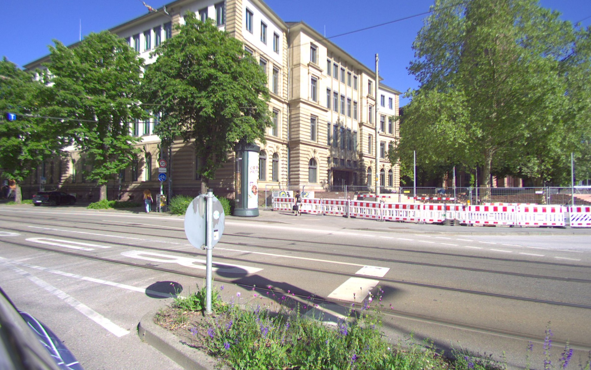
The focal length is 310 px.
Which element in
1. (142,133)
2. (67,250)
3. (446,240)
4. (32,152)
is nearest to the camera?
(67,250)

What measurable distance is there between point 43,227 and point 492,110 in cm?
3163

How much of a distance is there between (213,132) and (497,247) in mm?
15694

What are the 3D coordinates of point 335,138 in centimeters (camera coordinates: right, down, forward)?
(599, -585, 4083)

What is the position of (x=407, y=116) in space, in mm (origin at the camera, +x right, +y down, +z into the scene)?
(10587, -5961, 27877)

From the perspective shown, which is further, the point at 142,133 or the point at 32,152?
the point at 32,152

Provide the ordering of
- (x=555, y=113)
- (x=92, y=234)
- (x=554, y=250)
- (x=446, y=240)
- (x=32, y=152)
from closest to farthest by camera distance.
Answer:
(x=554, y=250) → (x=446, y=240) → (x=92, y=234) → (x=555, y=113) → (x=32, y=152)

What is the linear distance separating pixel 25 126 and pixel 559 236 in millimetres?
44062

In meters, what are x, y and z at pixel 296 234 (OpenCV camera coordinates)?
(0.21, 1.82, 11.42)

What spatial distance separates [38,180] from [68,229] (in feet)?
135

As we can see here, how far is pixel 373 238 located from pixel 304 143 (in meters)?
24.2

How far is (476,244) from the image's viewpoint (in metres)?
9.31

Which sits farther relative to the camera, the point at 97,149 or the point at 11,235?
the point at 97,149

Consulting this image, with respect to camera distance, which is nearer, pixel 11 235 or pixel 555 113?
pixel 11 235

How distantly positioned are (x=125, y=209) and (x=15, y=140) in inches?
616

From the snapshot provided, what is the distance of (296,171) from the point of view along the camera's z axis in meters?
33.6

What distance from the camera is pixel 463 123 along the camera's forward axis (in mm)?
26018

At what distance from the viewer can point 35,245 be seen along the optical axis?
8610 millimetres

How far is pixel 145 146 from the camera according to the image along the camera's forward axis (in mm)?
32199

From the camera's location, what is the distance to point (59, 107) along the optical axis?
80.9 feet

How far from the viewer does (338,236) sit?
1079 centimetres

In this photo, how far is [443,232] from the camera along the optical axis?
1201 cm

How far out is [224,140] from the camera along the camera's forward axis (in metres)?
19.4
